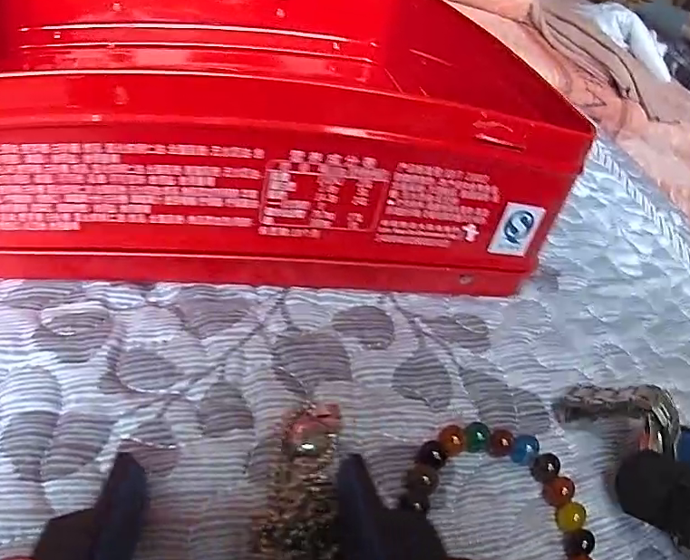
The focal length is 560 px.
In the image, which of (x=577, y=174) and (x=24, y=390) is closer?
(x=24, y=390)

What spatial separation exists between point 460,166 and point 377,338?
0.184ft

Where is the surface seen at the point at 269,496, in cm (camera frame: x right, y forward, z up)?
(-1.6, 11.9, -4.9)

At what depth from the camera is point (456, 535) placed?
0.123m

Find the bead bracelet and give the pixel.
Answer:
(529, 477)

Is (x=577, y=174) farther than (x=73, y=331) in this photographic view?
Yes

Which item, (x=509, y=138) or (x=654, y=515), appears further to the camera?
(x=509, y=138)

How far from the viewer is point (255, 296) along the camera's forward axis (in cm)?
16.7

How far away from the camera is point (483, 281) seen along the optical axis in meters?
0.189

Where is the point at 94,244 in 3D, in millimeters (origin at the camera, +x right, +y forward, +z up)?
(-70, 147, 11)

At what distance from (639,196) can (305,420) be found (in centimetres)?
27.4

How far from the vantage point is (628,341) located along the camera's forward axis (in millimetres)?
197

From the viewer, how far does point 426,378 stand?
15.8 cm

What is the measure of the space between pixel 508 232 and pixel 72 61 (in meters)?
0.267

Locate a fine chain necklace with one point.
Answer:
(306, 522)

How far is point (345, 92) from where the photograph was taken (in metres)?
0.134

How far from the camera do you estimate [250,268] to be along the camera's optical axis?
6.54 inches

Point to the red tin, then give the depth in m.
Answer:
[193,123], 0.130 m

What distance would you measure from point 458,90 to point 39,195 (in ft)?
0.633

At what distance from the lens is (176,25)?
1.016 feet
